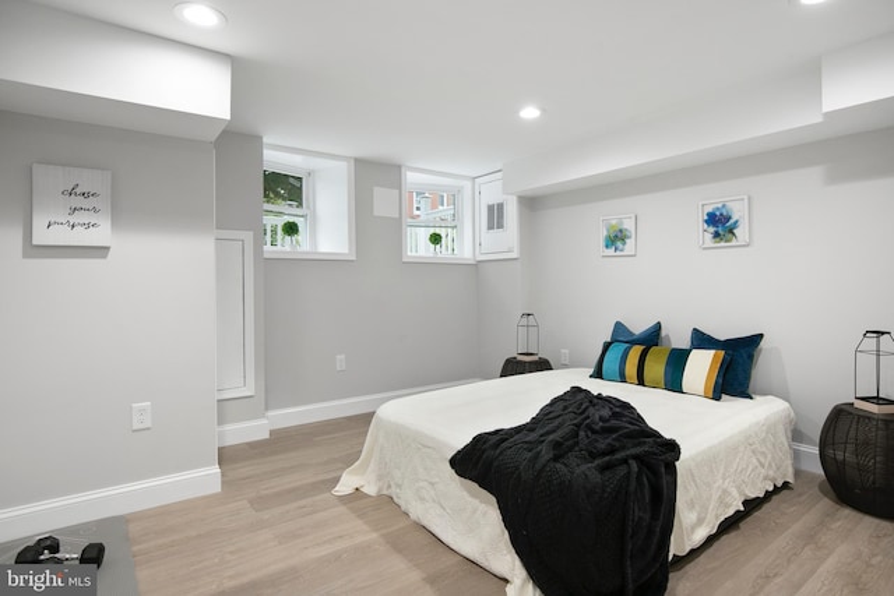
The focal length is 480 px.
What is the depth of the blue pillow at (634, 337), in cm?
358.2
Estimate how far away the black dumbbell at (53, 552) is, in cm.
195.1
